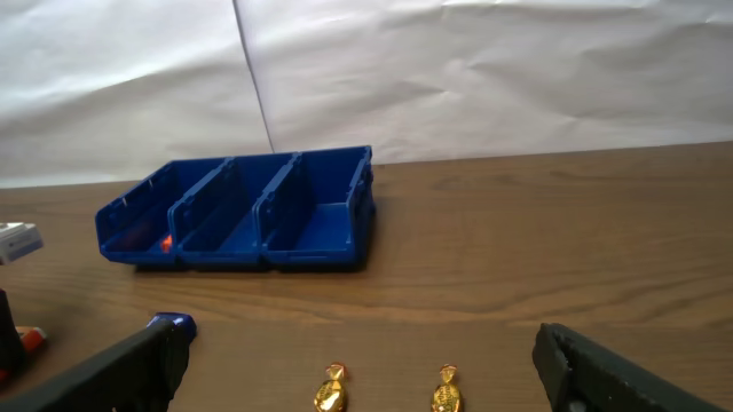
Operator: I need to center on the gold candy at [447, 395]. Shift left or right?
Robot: Pretty sure it's right.
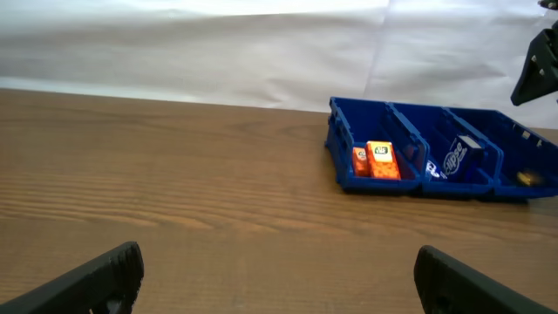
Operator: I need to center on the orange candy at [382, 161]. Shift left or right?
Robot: Pretty sure it's right.
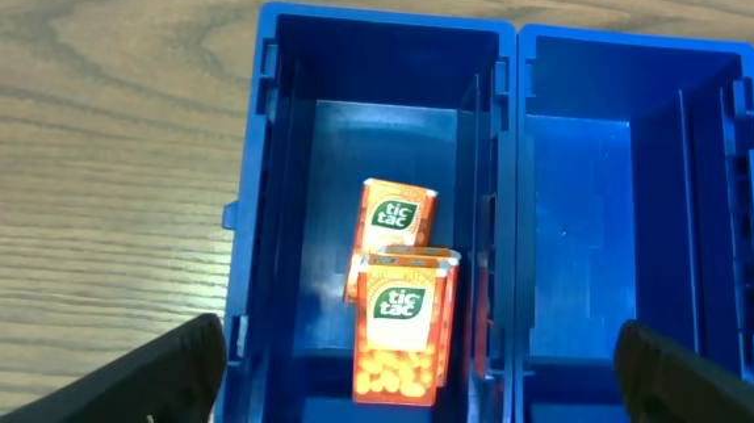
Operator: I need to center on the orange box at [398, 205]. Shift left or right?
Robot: Pretty sure it's left.
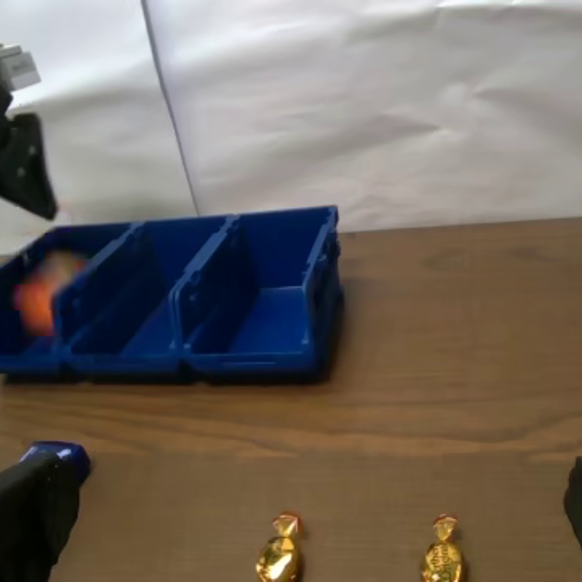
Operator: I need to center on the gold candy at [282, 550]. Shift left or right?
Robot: Pretty sure it's left.
